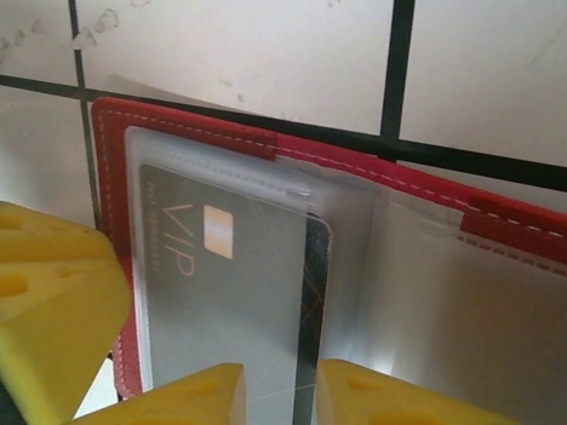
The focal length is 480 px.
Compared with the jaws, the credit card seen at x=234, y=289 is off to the left.
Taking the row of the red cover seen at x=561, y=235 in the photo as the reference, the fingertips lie below it.
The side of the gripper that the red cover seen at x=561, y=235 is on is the right.
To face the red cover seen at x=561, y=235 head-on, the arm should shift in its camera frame up.
